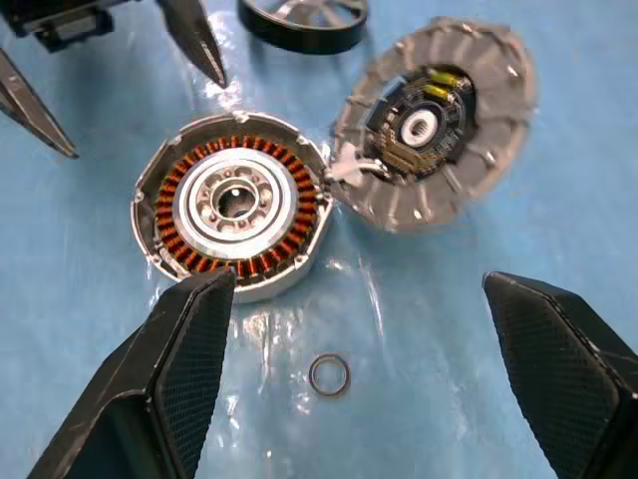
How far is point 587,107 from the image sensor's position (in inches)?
9.76

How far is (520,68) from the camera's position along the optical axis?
144mm

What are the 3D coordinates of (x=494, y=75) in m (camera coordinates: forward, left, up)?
(0.148, -0.068, 0.063)

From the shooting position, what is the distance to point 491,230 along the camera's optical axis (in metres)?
0.220

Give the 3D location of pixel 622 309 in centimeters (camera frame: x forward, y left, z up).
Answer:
(20.3, -15.9, -3.4)

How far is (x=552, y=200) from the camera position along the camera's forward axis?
22.6 centimetres

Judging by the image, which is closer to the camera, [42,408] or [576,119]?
[42,408]

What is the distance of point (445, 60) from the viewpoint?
0.536 ft

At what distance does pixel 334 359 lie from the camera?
0.193 m

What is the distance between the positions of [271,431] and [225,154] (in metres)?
0.136

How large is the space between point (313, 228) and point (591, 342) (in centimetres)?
13.5

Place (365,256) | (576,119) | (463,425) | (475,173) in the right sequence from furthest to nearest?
(576,119) > (365,256) > (463,425) > (475,173)

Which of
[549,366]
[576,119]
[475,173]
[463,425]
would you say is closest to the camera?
[549,366]

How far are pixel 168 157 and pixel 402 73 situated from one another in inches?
4.73

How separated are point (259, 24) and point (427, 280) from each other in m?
0.174

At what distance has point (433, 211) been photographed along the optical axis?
0.150m

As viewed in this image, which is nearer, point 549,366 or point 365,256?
point 549,366

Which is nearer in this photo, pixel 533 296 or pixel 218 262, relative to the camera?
pixel 533 296

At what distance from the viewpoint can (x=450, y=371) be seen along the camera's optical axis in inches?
7.55

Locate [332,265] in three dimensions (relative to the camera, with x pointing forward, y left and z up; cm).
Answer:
(21.0, -1.0, -1.2)

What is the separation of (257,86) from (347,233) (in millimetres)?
115

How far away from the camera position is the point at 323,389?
189mm

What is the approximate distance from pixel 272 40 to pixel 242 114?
2.42 inches
